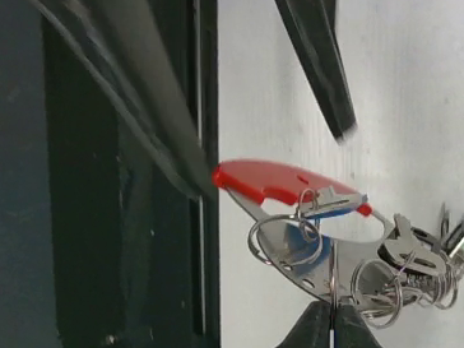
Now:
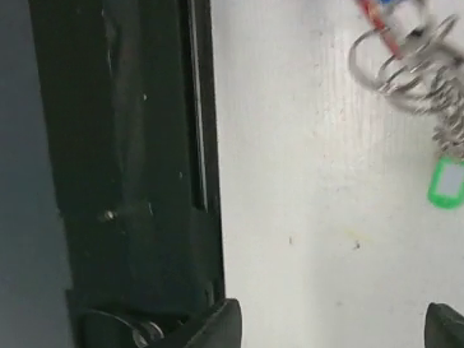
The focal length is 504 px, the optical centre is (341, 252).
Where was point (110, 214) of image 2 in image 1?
[111, 339]
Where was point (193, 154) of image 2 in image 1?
[195, 285]
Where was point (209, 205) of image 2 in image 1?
[208, 332]
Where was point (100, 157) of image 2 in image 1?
[104, 285]
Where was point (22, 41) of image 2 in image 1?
[37, 178]
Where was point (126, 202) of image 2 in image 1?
[128, 327]
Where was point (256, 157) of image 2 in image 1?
[256, 290]
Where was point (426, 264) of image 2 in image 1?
out of view
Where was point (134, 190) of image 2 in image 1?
[136, 316]
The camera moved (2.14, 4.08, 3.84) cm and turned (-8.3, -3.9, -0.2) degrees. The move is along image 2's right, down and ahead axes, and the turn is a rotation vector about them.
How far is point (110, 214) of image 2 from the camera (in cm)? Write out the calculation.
In image 1: (111, 339)
Lens distortion: small
Without the rotation = (111, 339) rotated by (8.3, 3.9, 0.2) degrees = (154, 263)
Disparity in y = 263 − 214 = 49 px
Pixels from centre = 263 − 252 = 11 px
Depth = (focal length × move down − pixels from centre × move ahead) ÷ disparity = (504 × 4.08 − 11 × 3.84) ÷ 49 = (2056.32 − 42.24) ÷ 49 = 2014.08 ÷ 49 = 41.1 cm
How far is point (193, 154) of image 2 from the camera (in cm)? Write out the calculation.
In image 1: (195, 285)
Lens distortion: small
Without the rotation = (195, 285) rotated by (8.3, 3.9, 0.2) degrees = (231, 211)
Disparity in y = 211 − 154 = 57 px
Pixels from centre = 211 − 252 = -41 px
Depth = (focal length × move down − pixels from centre × move ahead) ÷ disparity = (504 × 4.08 − (-41) × 3.84) ÷ 57 = (2056.32 − (-157.44)) ÷ 57 = 2213.76 ÷ 57 = 38.8 cm
